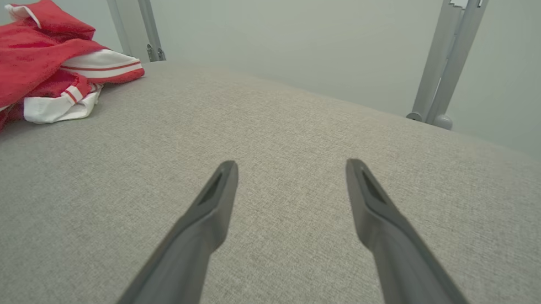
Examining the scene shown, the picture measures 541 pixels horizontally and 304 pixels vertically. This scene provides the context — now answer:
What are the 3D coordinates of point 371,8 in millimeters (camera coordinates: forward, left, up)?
(530, -203, 290)

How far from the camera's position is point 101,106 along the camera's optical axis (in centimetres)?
37.7

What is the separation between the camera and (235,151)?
28.1cm

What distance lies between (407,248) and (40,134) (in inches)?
15.99

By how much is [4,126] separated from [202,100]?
0.253 m

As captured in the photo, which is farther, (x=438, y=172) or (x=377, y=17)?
(x=377, y=17)

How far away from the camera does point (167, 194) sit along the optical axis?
0.775 feet

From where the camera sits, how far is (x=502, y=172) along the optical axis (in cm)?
24.5

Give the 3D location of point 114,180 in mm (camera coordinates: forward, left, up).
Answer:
(254, 143, -26)

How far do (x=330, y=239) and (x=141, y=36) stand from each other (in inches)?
42.94

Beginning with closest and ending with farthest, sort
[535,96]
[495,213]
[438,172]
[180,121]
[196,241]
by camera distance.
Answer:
[196,241] < [495,213] < [438,172] < [180,121] < [535,96]

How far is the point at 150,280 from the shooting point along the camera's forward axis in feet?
0.211

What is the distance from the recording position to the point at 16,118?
1.173ft

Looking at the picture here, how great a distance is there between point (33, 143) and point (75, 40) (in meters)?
0.147

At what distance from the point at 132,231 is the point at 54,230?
64 millimetres

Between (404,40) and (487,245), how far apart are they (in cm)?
46.9

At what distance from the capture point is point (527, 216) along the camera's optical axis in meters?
0.201

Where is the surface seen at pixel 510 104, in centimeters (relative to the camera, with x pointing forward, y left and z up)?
(47.9, -44.9, 9.0)

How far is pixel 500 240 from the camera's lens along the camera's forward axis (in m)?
0.184

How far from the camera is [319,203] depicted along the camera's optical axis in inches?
8.63

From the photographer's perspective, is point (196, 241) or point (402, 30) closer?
point (196, 241)

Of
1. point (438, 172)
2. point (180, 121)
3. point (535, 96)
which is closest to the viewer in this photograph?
point (438, 172)

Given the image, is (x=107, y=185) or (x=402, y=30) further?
(x=402, y=30)
